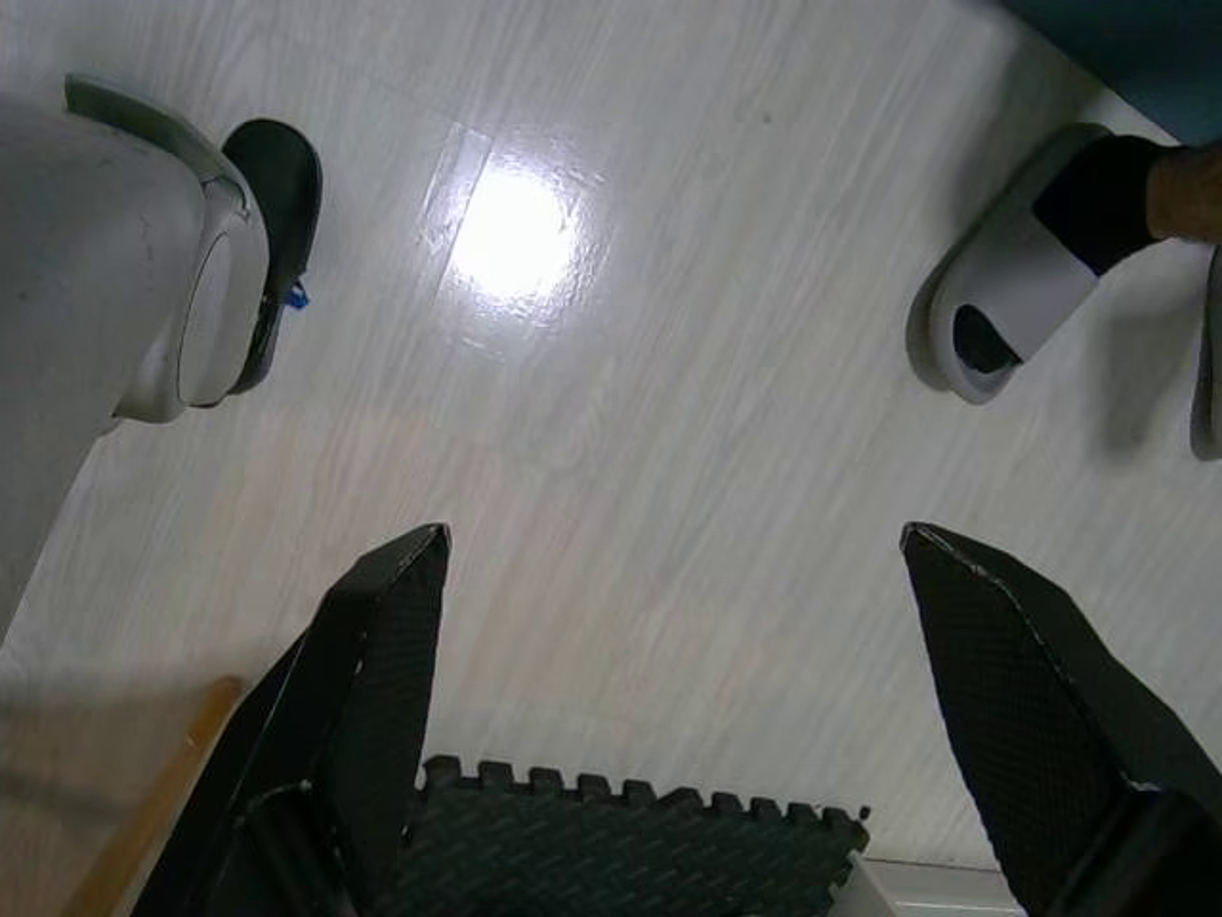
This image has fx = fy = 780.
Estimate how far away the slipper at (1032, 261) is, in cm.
63.0
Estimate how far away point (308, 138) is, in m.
0.518
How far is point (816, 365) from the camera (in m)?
0.667
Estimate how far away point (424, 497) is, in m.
0.617
